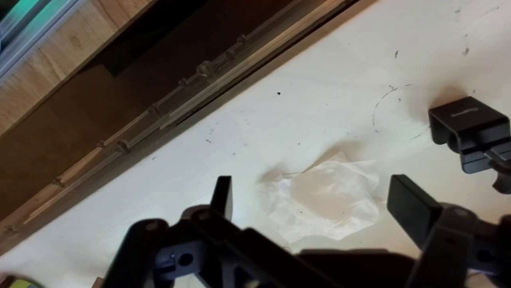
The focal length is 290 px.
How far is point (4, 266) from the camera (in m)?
0.546
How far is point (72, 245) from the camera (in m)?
0.508
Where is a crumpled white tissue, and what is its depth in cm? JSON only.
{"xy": [327, 196], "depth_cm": 38.7}
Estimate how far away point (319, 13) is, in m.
0.370
